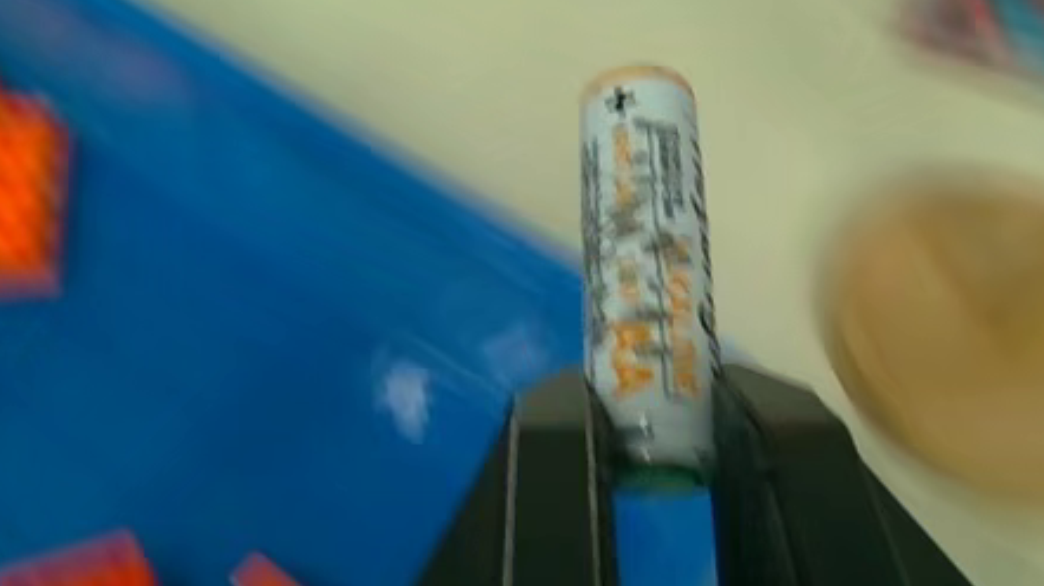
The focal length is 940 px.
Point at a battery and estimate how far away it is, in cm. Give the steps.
Location: (641, 265)
Edge pixels: (584, 275), (709, 271)
Apparent size = sqrt((709 - 584)**2 + (275 - 271)**2) = 125 px
True size ~ 1.4 cm
Distance = focal length * true size / apparent size = 940 * 1.4 / 125 = 10.5 cm
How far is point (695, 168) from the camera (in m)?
0.116
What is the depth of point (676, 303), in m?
0.099
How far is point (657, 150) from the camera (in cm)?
11.2
